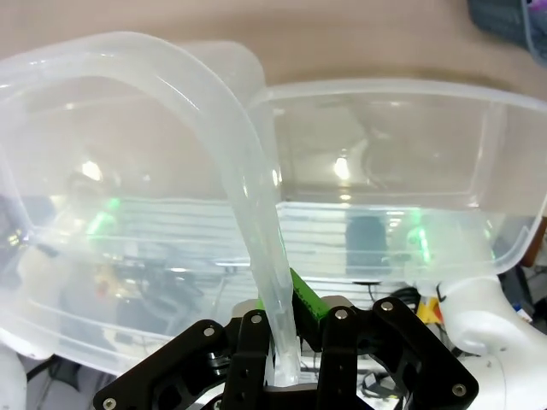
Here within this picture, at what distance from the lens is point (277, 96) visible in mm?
318

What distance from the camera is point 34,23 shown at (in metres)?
0.276

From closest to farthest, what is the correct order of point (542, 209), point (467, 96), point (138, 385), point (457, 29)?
point (138, 385), point (457, 29), point (467, 96), point (542, 209)

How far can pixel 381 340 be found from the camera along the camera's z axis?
10.2 centimetres

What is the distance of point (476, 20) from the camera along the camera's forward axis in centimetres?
22.0

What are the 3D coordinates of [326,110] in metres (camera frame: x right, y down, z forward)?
(0.057, -0.108, 0.319)

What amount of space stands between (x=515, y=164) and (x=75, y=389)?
3.489m

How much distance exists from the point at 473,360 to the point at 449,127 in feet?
1.032

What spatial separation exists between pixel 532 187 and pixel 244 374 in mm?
442

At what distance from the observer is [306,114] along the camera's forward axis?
12.81 inches

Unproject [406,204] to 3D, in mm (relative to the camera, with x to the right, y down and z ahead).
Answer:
(170, -8, 375)

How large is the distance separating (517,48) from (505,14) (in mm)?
42

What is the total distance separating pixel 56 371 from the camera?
2277mm

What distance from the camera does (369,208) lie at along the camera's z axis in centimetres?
38.9

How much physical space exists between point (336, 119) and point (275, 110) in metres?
0.067

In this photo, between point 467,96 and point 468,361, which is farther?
point 468,361

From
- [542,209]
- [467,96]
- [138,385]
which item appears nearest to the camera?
[138,385]

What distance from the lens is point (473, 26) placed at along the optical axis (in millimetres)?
229

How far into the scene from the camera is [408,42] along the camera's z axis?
0.258 metres

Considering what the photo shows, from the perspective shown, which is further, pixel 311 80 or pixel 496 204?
pixel 496 204

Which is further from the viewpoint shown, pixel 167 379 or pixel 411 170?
pixel 411 170

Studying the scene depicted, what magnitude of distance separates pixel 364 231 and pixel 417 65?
23.0 cm

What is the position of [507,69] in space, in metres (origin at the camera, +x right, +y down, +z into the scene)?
(0.254, -0.154, 0.245)
